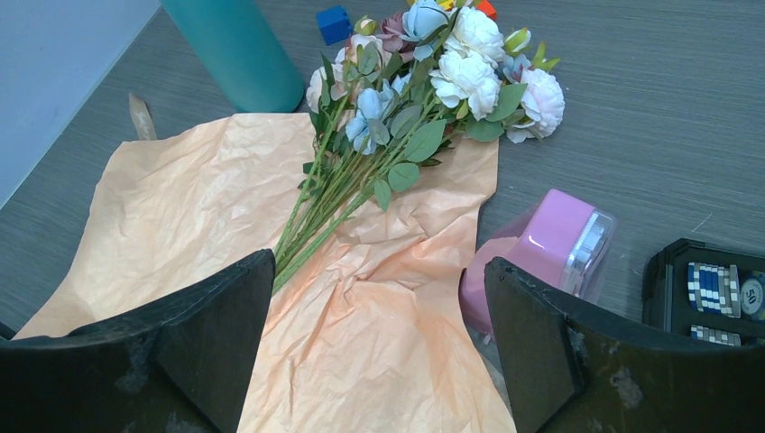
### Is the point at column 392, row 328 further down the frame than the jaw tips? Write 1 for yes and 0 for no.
1

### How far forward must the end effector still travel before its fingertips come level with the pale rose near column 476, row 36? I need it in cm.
Around 29.1 cm

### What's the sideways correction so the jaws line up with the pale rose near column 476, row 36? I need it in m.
Right by 0.091 m

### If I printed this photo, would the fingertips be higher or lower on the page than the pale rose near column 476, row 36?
Lower

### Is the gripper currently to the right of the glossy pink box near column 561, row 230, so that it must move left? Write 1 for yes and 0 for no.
0

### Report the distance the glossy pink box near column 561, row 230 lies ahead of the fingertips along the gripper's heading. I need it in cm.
Around 3.7 cm

